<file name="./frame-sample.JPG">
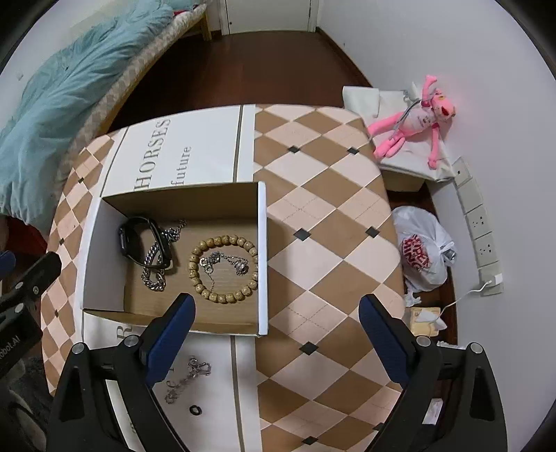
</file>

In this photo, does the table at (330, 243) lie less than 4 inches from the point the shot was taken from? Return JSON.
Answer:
{"result": false}
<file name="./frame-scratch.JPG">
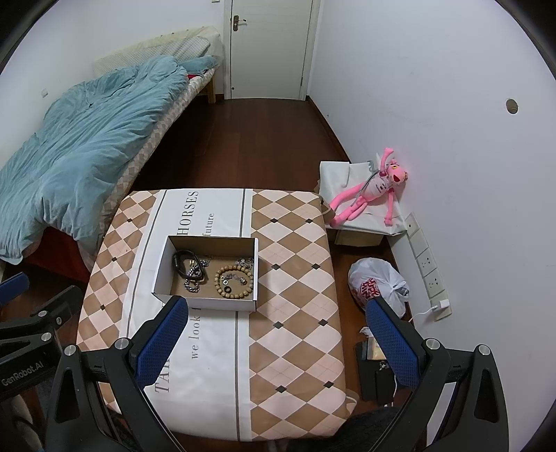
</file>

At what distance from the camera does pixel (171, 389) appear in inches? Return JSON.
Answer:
{"result_in": 10.9}
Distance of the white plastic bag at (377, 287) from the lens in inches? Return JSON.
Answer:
{"result_in": 27.3}
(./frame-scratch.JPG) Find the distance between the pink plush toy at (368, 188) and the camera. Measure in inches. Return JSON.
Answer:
{"result_in": 34.6}
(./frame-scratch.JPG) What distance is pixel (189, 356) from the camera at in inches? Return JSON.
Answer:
{"result_in": 12.6}
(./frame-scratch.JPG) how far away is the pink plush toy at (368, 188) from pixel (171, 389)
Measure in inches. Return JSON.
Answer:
{"result_in": 38.6}
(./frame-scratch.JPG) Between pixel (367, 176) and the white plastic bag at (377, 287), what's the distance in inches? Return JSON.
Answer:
{"result_in": 23.3}
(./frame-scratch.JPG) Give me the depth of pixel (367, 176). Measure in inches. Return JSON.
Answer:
{"result_in": 39.7}
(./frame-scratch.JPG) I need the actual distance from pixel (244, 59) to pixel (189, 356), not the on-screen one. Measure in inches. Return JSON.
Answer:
{"result_in": 98.4}
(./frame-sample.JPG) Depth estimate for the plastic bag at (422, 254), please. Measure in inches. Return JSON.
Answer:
{"result_in": 19.4}
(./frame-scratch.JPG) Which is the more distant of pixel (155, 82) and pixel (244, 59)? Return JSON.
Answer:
{"result": "pixel (244, 59)"}
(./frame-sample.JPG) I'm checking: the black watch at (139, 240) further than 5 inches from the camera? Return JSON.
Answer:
{"result": true}
